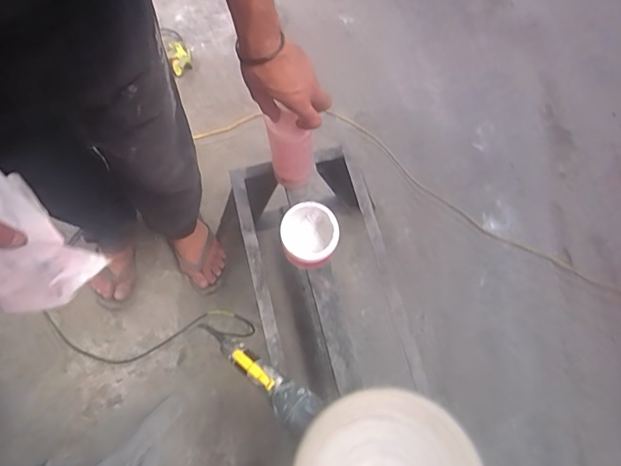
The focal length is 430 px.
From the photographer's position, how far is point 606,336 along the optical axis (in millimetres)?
1014

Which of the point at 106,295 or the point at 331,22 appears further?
the point at 331,22

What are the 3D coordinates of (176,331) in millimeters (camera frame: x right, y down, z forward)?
(-330, 245, 1079)

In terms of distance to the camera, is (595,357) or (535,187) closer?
(595,357)

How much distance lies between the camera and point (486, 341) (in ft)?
3.459

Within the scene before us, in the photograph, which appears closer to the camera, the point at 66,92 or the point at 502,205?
the point at 66,92

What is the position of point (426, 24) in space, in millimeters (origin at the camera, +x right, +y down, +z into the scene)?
(370, -663, 1357)

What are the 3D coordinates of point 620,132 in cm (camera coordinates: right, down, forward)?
(90.3, -29.2, 121.7)

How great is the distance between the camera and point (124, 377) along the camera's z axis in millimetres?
1040

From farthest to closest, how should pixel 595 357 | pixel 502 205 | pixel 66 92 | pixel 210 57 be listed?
pixel 210 57 → pixel 502 205 → pixel 595 357 → pixel 66 92

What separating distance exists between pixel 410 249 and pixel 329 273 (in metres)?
0.404

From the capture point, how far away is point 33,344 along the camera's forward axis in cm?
106.2

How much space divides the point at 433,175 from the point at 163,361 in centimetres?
85.9

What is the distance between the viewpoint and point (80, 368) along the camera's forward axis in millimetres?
1048

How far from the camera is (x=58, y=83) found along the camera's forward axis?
48.0 centimetres

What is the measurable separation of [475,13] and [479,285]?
0.875m

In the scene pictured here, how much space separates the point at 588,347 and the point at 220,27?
1.348 m

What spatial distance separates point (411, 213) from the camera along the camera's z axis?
1161 mm

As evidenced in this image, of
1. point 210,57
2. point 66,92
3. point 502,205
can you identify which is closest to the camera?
point 66,92

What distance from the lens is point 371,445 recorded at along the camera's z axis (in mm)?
557

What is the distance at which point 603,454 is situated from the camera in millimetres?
919

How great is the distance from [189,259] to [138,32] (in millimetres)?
670

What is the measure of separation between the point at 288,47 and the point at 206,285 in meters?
0.706
